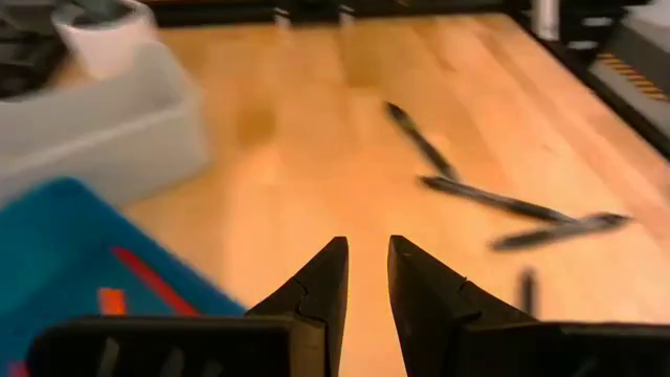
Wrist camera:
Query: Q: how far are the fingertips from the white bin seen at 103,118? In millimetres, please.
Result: ~386 millimetres
